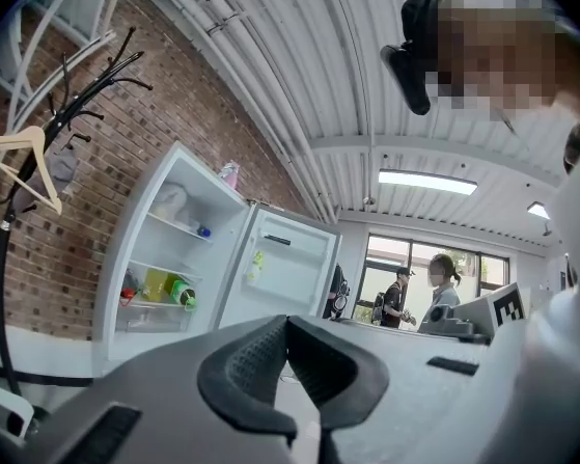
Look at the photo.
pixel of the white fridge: (181,253)
